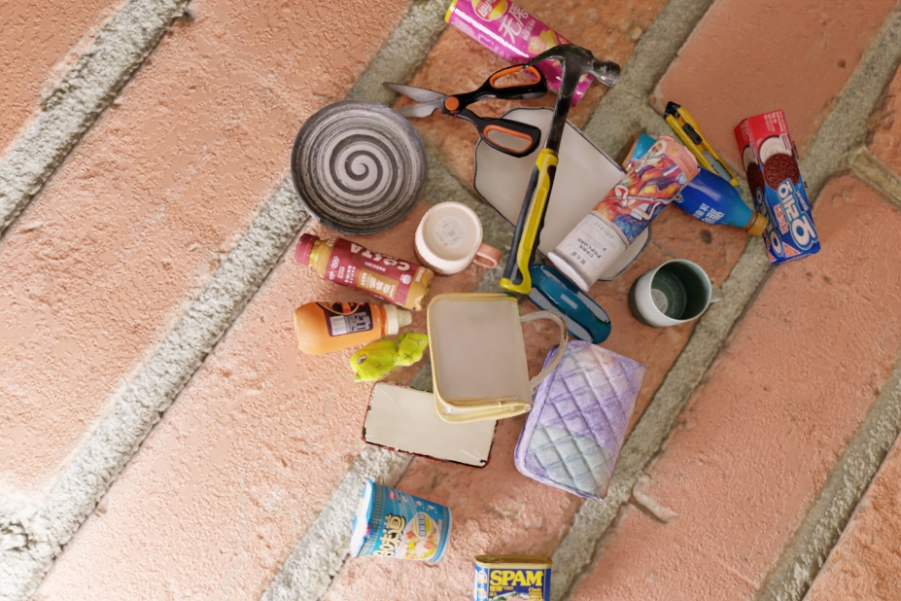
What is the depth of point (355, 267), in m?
1.113
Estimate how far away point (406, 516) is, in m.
1.071
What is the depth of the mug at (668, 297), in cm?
118.7
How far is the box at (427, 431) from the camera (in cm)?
113.9
